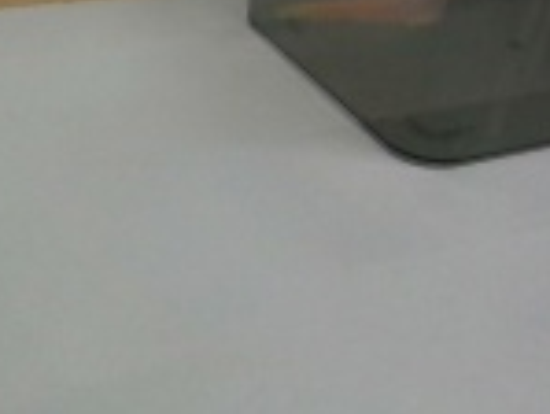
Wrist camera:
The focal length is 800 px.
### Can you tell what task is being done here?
No, the view shows mostly a plain pale surface, so no task is clear.

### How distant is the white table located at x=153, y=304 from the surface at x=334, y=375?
2.2 inches

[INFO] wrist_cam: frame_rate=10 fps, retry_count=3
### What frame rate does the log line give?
10 fps

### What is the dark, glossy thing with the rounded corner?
It looks like a smooth, dark, see-through or reflective panel, but exactly what it is isn't clear.

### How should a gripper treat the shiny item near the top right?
Gently, to avoid scratching it.

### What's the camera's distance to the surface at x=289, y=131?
12.8 inches

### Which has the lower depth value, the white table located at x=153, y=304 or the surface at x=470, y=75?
the white table located at x=153, y=304

